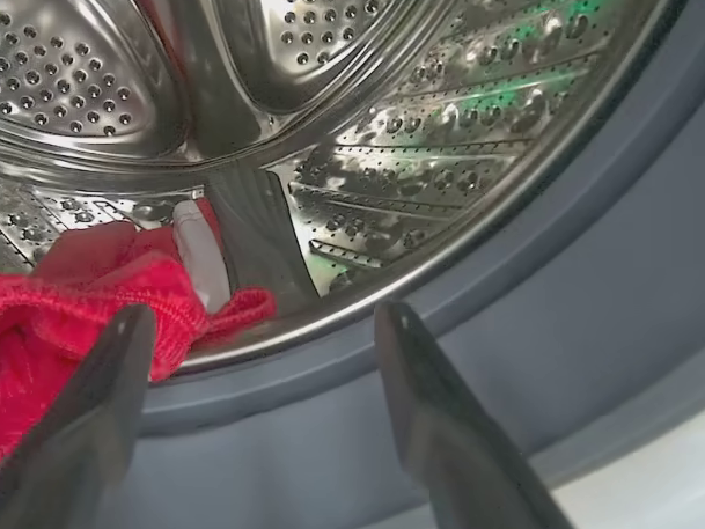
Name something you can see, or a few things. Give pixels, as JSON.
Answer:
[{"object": "grey rubber ring", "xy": [680, 286]}]

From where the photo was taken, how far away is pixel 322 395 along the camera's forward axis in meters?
0.214

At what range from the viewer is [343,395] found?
0.213 metres

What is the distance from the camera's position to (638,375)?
0.156m

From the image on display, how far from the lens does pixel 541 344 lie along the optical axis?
17.8 cm

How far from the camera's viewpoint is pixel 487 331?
7.64 inches

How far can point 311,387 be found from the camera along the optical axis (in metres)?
0.214
